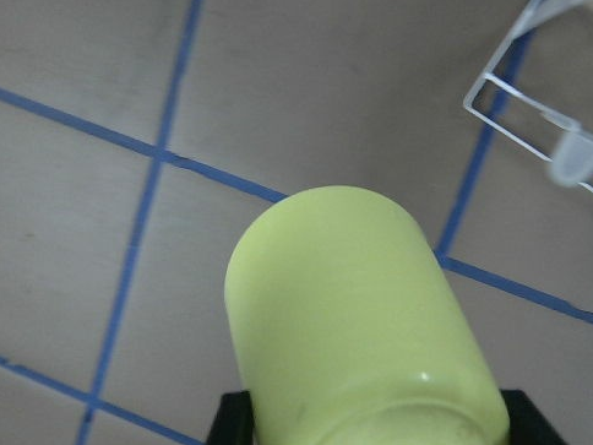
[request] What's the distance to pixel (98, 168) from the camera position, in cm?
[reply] 51.2 cm
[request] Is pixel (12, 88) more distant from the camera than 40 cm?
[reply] Yes
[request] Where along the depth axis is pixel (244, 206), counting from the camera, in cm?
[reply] 47.9 cm
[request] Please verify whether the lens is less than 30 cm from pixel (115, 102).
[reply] No
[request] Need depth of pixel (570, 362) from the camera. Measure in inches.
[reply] 16.8 in
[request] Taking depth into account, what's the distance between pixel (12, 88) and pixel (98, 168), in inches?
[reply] 4.2 in
